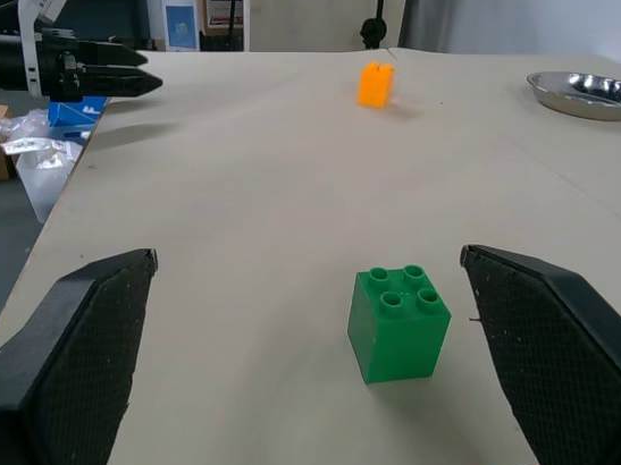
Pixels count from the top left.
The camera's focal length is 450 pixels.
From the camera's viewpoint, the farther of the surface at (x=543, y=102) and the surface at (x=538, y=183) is the surface at (x=543, y=102).
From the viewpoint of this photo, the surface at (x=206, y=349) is 21 cm away.
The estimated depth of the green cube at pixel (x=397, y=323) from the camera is 18 cm.
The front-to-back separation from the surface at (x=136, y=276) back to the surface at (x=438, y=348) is 10 cm.
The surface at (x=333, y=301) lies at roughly 24 cm from the camera.
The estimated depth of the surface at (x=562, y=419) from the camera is 7 cm.
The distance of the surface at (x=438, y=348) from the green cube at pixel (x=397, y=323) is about 3 cm.
